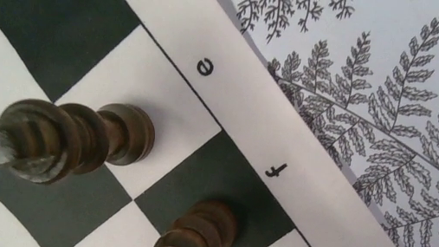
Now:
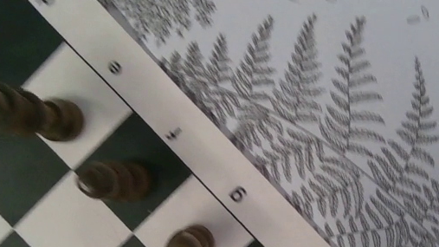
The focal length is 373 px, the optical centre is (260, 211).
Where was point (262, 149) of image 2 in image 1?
[396, 206]
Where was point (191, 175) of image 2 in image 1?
[293, 229]
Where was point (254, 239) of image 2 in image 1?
out of view
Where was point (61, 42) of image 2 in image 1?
[136, 23]
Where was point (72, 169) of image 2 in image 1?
[134, 200]
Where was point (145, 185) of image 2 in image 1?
[230, 240]
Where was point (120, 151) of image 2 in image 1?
[200, 183]
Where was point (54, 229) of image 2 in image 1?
out of view
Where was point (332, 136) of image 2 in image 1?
out of view
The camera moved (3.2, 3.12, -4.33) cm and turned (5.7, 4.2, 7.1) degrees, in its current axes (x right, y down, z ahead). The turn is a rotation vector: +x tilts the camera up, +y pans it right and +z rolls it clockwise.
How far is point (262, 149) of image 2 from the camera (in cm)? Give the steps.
Match in image 1: (396, 206)
Lens distortion: small
Corrected for the turn = (396, 206) rotated by (-5.7, -4.2, -7.1) degrees = (367, 228)
Shift in x = 367 - 262 = 105 px
Pixels from centre = 367 - 260 = 107 px
Depth = (focal length * move right - pixels from centre * move ahead) / shift = (373 * 3.2 - 107 * (-4.33)) / 105 = (1193.6 - (-463.31)) / 105 = 1656.91 / 105 = 15.8 cm
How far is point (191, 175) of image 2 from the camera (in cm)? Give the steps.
Match in image 1: (293, 229)
Lens distortion: small
Corrected for the turn = (293, 229) rotated by (-5.7, -4.2, -7.1) degrees = (270, 264)
Shift in y = 264 - 175 = 89 px
Pixels from centre = 264 - 211 = 53 px
Depth = (focal length * move down - pixels from centre * move ahead) / shift = (373 * 3.12 - 53 * (-4.33)) / 89 = (1163.76 - (-229.49)) / 89 = 1393.25 / 89 = 15.7 cm
